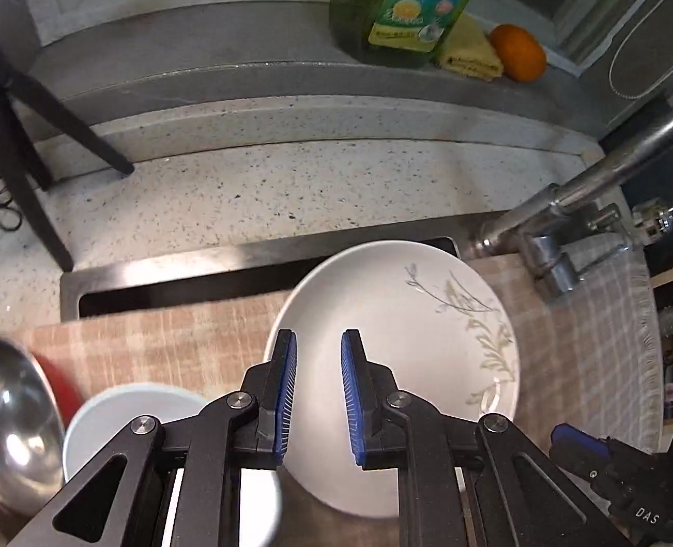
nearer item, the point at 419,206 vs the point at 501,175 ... the point at 419,206
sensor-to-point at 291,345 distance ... 4.4 inches
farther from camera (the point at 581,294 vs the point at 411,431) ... the point at 581,294
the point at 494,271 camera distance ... 9.9 inches
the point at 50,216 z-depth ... 7.8 inches
